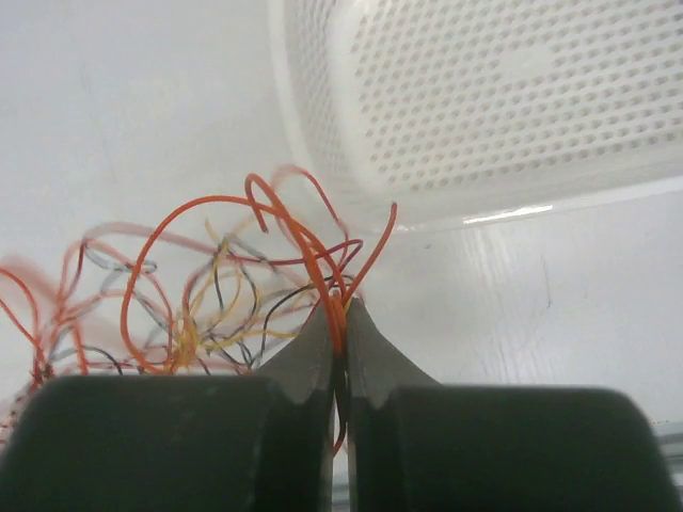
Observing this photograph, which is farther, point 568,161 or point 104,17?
point 104,17

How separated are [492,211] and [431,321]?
105 millimetres

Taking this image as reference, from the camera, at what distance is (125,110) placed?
1.452 ft

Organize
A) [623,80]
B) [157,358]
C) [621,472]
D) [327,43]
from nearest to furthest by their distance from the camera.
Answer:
[621,472] → [623,80] → [327,43] → [157,358]

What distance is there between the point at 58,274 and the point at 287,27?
1.206 feet

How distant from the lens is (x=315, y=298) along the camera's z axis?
14.99 inches

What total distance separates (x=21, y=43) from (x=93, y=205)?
21.4 cm

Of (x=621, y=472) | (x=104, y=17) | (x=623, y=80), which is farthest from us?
(x=104, y=17)

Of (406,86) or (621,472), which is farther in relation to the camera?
(406,86)

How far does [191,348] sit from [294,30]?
11.91 inches

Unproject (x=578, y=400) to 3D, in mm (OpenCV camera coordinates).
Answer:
(18, 11, 31)

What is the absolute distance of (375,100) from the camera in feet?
1.18

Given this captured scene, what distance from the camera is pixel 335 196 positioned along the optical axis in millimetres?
372

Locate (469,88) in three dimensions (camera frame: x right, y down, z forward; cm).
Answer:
(10.3, -14.0, 34.1)

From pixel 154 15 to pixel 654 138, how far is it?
487mm

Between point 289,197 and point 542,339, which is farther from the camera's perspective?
point 289,197

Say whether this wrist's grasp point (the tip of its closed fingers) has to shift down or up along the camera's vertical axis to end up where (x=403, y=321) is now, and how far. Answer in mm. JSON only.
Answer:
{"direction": "down", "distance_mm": 39}

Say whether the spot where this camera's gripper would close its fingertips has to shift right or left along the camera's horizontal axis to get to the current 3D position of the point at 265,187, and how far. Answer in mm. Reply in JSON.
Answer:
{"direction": "left", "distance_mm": 74}

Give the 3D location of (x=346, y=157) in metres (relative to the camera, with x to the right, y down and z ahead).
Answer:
(0.002, -0.088, 0.366)

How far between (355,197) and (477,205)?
10.4cm

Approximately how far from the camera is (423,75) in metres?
0.35

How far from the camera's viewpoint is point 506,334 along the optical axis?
1.130ft

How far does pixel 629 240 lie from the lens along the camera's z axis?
32.3 centimetres

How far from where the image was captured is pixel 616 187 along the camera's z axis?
10.42 inches

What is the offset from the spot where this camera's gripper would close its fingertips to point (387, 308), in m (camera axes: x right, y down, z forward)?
(0.040, 0.028, 0.215)

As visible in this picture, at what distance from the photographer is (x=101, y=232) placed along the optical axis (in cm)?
44.3

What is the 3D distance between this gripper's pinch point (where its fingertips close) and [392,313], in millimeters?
221
